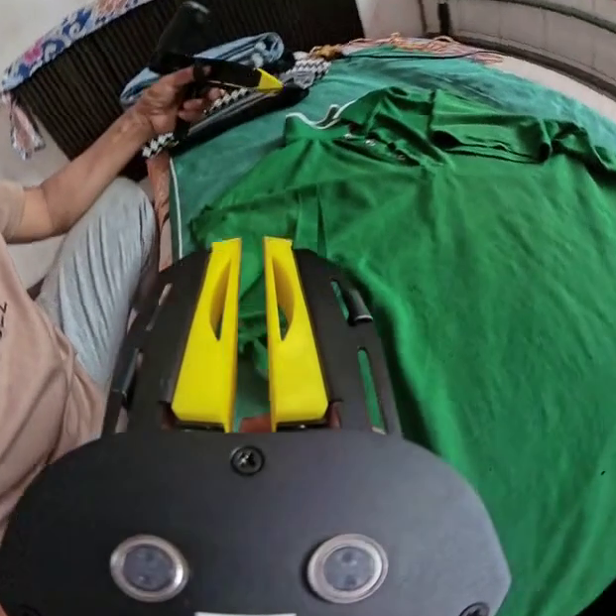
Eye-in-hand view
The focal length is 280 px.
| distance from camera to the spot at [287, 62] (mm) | 615 |
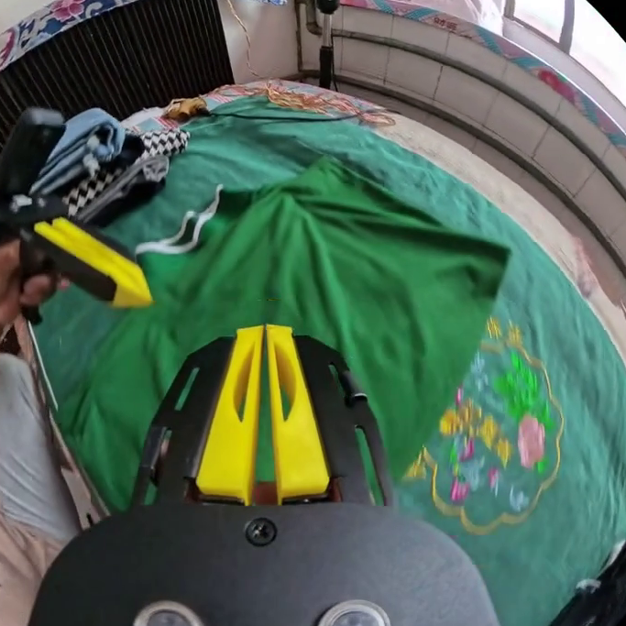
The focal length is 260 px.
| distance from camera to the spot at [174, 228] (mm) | 501 |
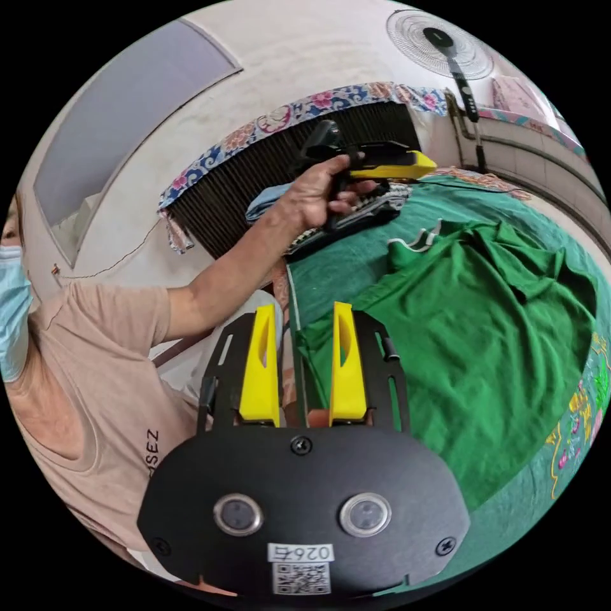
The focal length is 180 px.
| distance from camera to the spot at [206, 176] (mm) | 840 |
